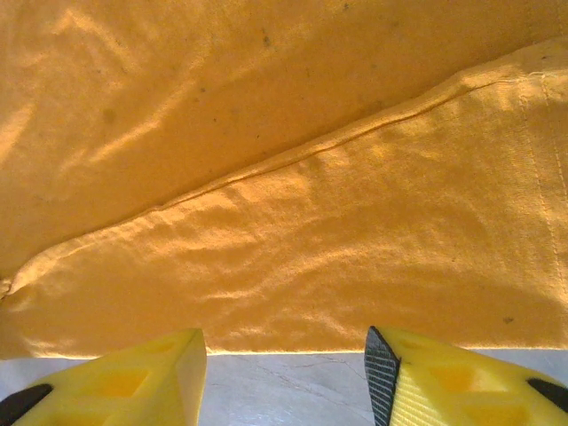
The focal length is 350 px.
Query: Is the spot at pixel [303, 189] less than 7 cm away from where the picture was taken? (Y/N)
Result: N
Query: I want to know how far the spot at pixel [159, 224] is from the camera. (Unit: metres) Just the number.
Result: 0.203
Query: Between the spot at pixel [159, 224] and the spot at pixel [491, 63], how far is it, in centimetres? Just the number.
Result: 17.5
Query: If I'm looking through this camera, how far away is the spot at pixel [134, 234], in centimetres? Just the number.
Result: 21.5
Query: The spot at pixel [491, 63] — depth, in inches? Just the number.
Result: 4.5
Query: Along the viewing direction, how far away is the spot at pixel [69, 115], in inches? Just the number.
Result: 7.8
